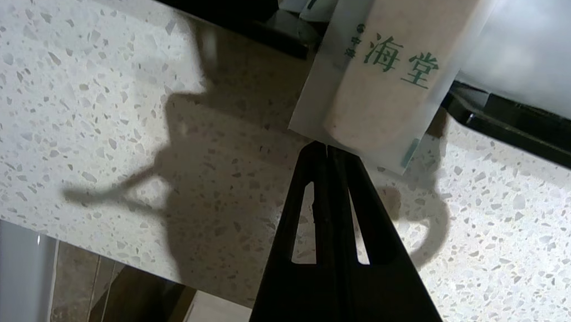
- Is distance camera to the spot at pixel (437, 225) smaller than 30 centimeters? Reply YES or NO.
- YES
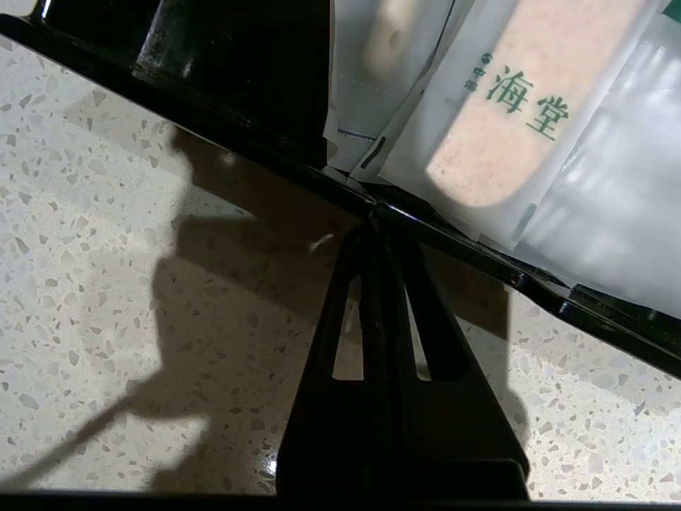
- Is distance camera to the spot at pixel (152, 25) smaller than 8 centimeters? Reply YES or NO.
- NO
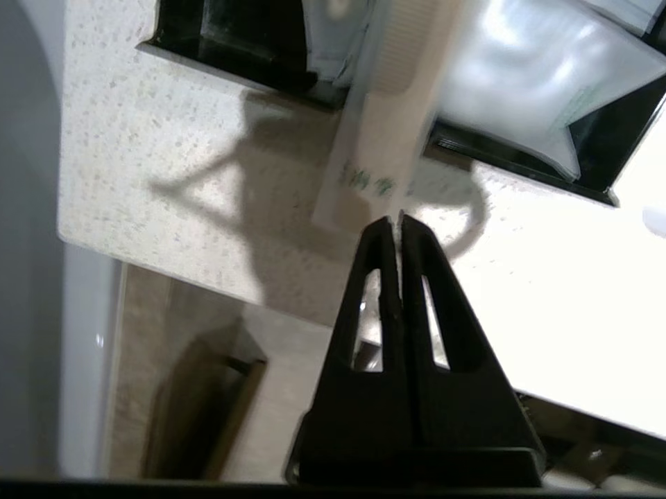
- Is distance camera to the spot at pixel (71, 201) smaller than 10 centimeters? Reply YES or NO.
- NO
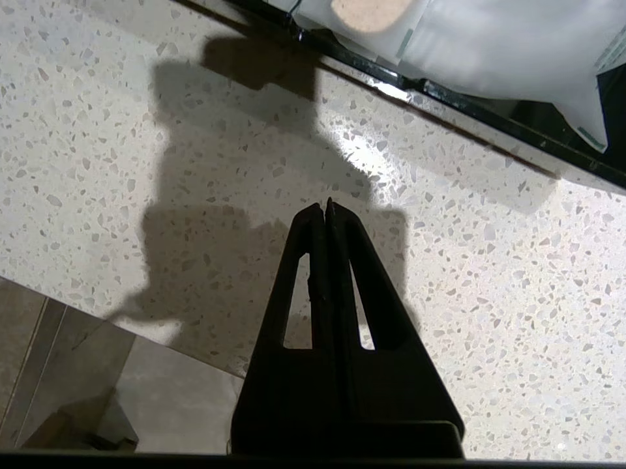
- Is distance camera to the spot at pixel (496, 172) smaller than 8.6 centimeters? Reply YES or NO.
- NO
